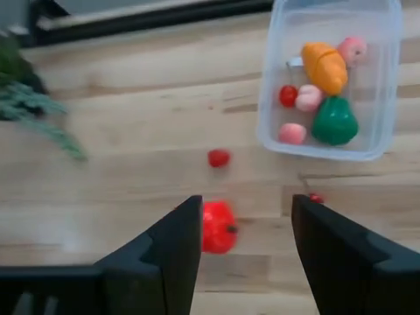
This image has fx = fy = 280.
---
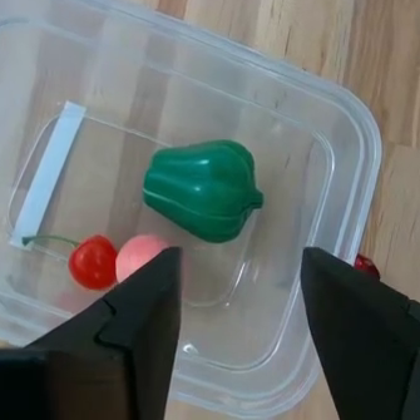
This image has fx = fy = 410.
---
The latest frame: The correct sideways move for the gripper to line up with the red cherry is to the left.
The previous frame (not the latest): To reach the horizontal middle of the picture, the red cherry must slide left.
